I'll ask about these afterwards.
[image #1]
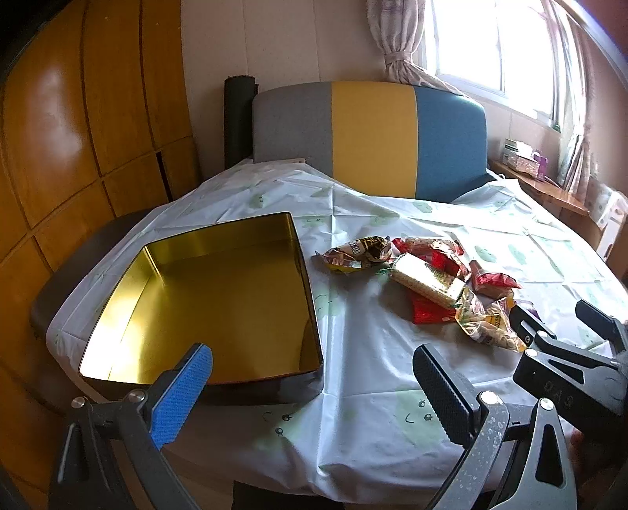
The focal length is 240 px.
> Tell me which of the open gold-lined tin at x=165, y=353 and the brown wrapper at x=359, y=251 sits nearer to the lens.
open gold-lined tin
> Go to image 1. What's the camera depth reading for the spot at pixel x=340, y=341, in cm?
24.7
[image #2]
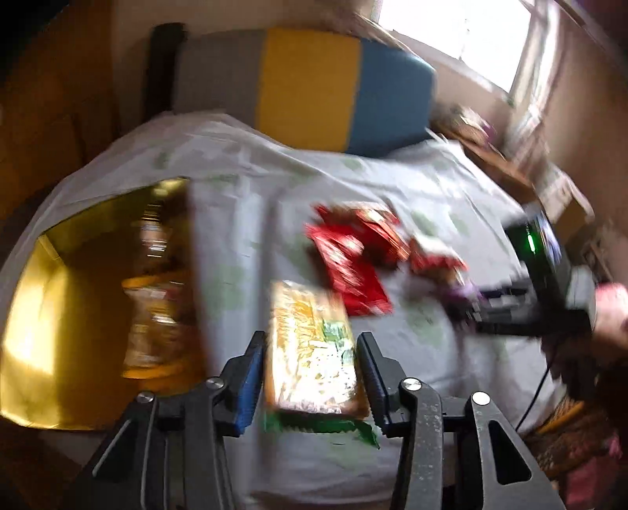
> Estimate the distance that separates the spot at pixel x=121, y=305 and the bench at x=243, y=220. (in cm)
18.2
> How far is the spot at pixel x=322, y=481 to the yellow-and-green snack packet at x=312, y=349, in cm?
12.7
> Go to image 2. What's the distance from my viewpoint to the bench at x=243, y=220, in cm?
29.1
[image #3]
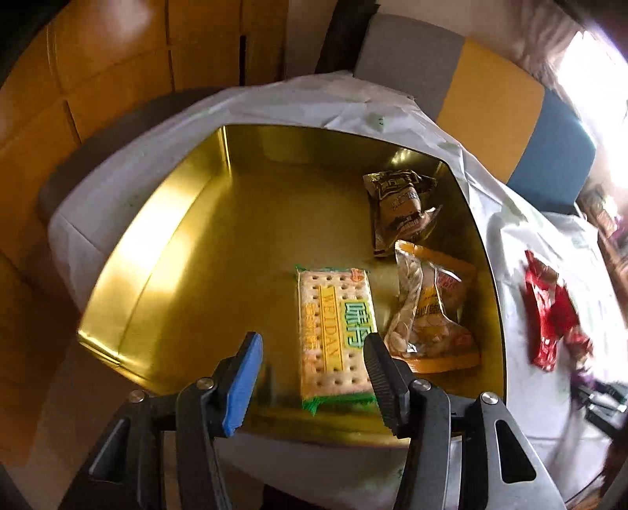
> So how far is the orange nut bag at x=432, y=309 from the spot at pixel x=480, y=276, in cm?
5.5
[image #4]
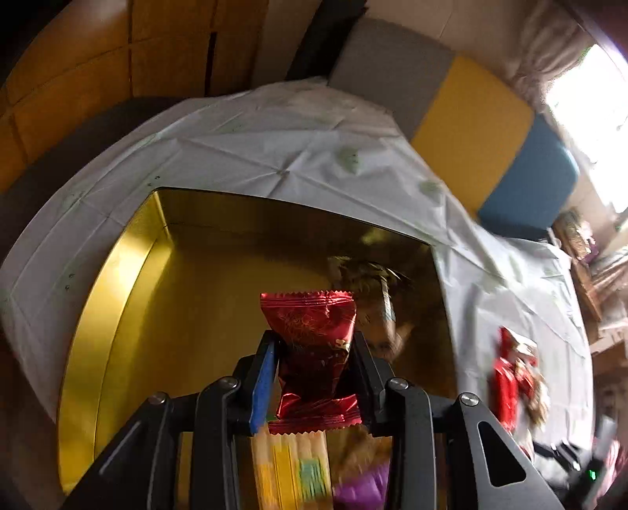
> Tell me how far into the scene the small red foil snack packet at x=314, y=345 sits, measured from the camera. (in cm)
9.6
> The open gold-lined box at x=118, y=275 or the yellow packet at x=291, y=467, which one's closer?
yellow packet
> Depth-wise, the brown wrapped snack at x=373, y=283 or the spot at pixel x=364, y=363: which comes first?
spot at pixel x=364, y=363
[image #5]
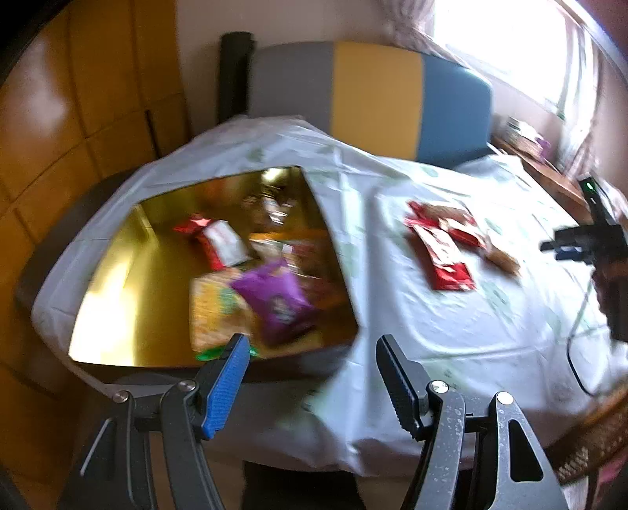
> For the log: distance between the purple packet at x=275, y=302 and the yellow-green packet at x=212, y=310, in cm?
6.1
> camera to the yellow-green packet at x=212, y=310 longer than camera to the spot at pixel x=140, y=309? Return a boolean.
false
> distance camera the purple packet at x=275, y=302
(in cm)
18.5
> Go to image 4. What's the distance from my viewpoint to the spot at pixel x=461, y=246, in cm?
30.7
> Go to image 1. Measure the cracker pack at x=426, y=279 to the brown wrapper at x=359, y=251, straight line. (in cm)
9.6
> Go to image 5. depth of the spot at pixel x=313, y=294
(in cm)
21.4
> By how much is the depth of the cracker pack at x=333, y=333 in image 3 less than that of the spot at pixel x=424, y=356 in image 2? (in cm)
6.9
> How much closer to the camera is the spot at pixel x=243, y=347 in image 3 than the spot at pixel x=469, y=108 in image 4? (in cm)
45.7
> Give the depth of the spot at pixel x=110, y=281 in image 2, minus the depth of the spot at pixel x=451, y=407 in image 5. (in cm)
15.2
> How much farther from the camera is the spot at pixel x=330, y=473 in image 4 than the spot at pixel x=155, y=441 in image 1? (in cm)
7.8
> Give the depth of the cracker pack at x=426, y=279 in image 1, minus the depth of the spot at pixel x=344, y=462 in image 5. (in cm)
11.4
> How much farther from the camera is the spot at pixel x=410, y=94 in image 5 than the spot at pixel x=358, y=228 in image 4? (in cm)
51.3
